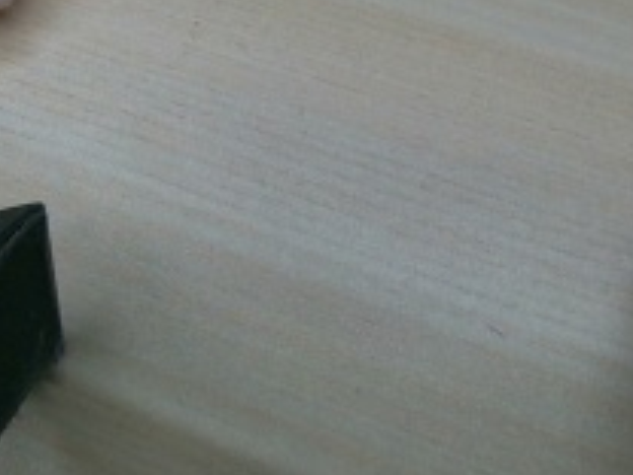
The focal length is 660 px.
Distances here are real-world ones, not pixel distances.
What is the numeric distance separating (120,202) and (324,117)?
38 mm

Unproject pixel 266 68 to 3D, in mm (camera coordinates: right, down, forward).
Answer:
(-9, -32, 123)

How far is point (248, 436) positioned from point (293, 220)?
3.5 centimetres

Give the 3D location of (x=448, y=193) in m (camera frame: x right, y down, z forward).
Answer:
(0.023, -0.008, 0.112)

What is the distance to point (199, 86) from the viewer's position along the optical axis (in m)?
0.12

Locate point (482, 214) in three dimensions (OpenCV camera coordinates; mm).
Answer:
(28, -4, 111)

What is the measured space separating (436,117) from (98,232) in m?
0.06

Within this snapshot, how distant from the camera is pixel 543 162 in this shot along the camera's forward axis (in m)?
0.11

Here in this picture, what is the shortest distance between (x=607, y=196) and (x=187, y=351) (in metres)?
0.07

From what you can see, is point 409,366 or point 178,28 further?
point 178,28

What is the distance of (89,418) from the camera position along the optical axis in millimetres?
97

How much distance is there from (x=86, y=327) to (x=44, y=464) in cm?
2.0

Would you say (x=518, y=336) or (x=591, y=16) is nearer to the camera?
(x=518, y=336)

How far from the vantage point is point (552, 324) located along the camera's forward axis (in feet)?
0.34

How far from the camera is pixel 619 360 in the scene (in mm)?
100

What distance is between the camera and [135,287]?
107 mm

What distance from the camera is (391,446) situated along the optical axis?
97mm

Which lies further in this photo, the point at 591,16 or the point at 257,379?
the point at 591,16

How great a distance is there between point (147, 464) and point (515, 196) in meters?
0.07

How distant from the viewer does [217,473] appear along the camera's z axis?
9.6 centimetres

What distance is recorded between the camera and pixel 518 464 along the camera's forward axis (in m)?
0.10
